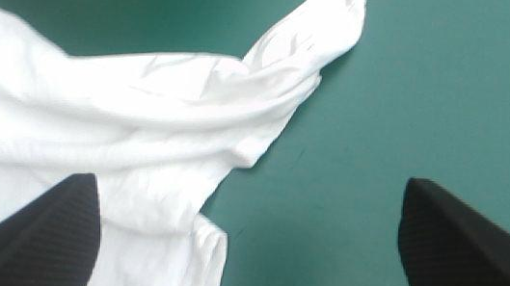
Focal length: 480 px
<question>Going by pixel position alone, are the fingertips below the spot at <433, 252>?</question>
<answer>No.</answer>
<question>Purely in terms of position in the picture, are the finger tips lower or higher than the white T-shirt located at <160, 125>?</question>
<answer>The finger tips are lower in the picture.</answer>
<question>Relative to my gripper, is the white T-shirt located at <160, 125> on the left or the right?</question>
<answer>I'm going with left.</answer>
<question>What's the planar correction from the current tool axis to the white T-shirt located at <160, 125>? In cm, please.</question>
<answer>Move 8 centimeters to the left and 10 centimeters down.</answer>
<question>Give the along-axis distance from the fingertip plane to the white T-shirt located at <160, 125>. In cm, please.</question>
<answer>Approx. 27 centimeters.</answer>
